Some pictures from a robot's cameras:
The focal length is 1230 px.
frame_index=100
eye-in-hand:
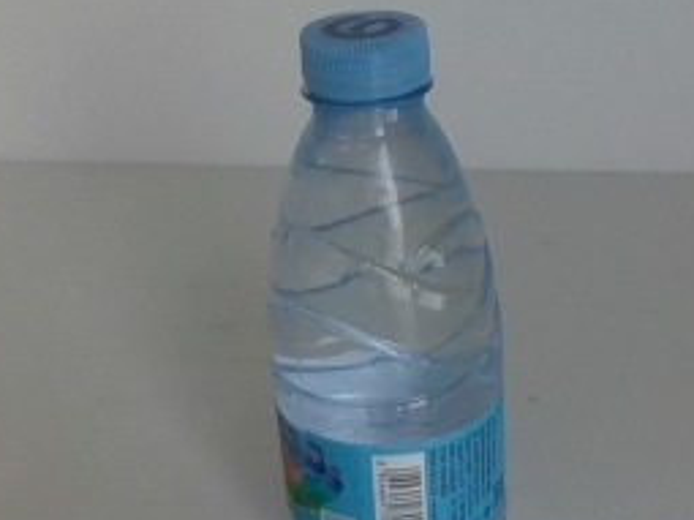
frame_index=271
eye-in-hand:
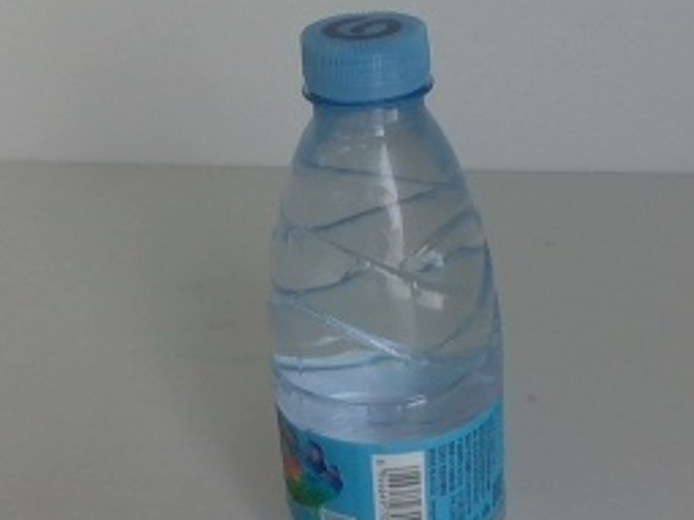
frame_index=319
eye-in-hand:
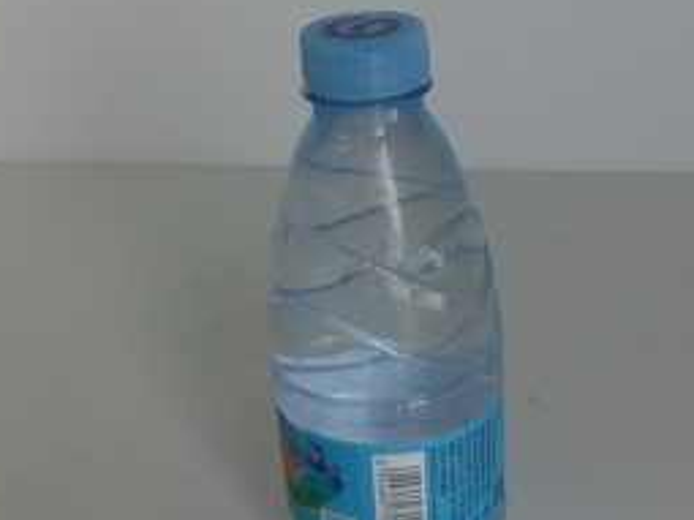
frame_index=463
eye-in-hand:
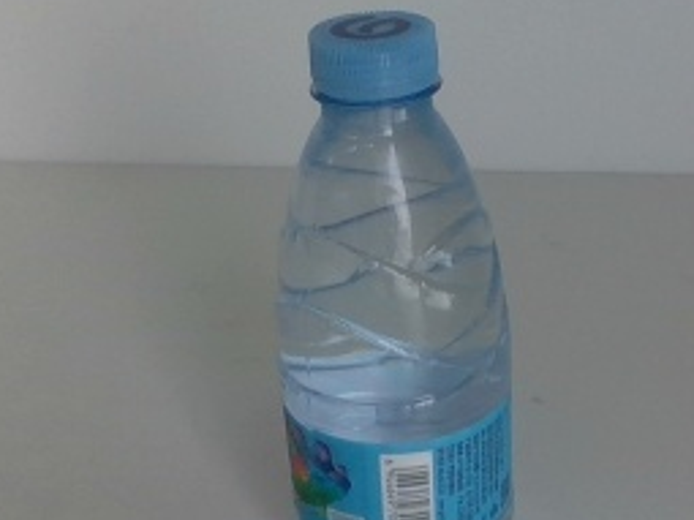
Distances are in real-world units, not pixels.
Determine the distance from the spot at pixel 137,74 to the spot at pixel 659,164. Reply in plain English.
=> Going straight from the spot at pixel 137,74 to the spot at pixel 659,164 covers 10.8 inches.
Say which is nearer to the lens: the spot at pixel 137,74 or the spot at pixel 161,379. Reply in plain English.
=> In this photo, of the spot at pixel 137,74 and the spot at pixel 161,379, the one closer to the camera is the spot at pixel 161,379.
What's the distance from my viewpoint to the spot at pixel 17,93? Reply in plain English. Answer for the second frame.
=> The distance from the camera to the spot at pixel 17,93 is 26.0 inches.
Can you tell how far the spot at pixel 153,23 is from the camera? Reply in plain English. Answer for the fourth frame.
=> The estimated depth of the spot at pixel 153,23 from the camera is 24.9 inches.
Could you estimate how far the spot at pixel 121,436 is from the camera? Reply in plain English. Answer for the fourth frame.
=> The distance from the camera to the spot at pixel 121,436 comes out to 17.5 inches.
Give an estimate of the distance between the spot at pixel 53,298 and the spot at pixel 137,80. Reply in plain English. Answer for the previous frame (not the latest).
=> The segment joining the spot at pixel 53,298 and the spot at pixel 137,80 has a length of 5.9 inches.
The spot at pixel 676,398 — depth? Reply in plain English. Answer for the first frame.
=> The camera is separated from the spot at pixel 676,398 by 17.6 inches.
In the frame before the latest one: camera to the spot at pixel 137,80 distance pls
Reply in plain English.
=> The spot at pixel 137,80 has a depth from the camera of 25.5 inches.
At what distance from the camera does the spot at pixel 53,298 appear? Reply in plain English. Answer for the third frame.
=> The spot at pixel 53,298 appears at a camera distance of 21.7 inches.
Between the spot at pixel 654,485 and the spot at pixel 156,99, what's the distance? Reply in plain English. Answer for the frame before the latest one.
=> The direct distance between the spot at pixel 654,485 and the spot at pixel 156,99 works out to 14.1 inches.
